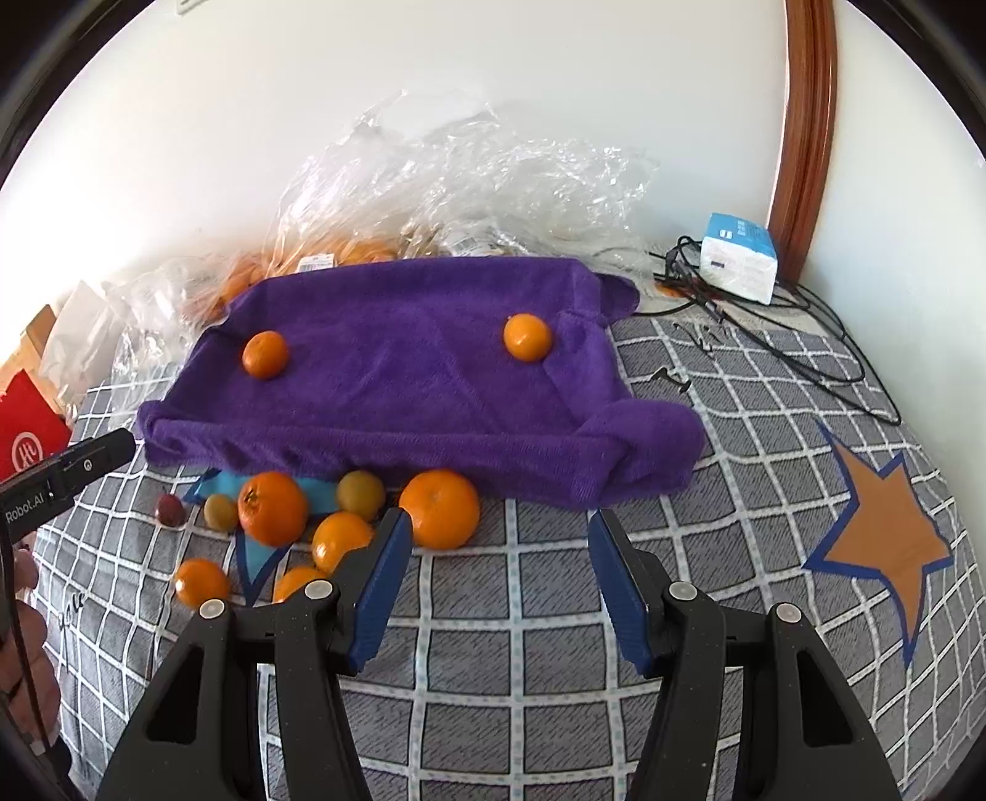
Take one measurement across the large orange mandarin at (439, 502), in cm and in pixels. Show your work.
Physical span ≈ 3.9 cm
Endpoints: (426, 471), (458, 546)
Span in pixels = sqrt((458 - 426)^2 + (546 - 471)^2) = 82 px
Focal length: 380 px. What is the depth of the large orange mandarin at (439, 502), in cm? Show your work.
Depth = focal length * physical span / span in pixels = 380 * 3.9 / 82 = 18.1 cm
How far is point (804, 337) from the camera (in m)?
0.289
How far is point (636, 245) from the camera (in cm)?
37.0
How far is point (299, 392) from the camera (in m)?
0.256
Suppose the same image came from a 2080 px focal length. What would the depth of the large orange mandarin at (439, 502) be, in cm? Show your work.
Depth = focal length * physical span / span in pixels = 2080 * 3.9 / 82 = 98.9 cm
